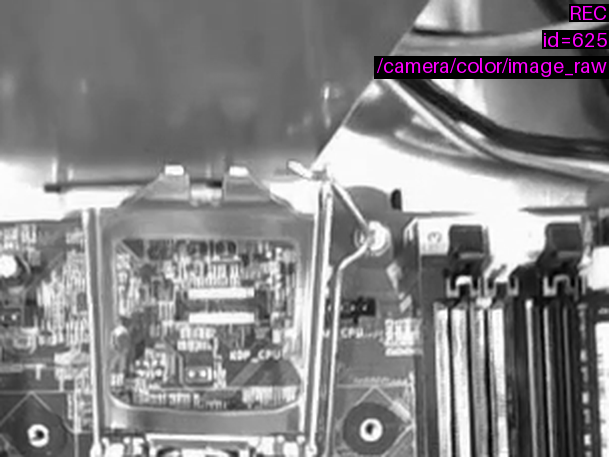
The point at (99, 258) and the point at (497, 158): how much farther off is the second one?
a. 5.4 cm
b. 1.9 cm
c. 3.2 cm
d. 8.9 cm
c

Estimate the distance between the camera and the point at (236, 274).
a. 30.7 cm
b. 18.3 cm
b

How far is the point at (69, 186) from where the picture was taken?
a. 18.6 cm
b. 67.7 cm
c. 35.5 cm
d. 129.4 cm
a

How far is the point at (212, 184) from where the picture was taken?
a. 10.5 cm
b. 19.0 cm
b

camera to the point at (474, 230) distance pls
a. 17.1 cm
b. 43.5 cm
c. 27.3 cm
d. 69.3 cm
a

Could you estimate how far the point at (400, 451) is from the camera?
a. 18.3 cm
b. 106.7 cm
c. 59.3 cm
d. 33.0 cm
a

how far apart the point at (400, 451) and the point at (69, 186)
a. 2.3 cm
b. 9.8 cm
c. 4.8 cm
b

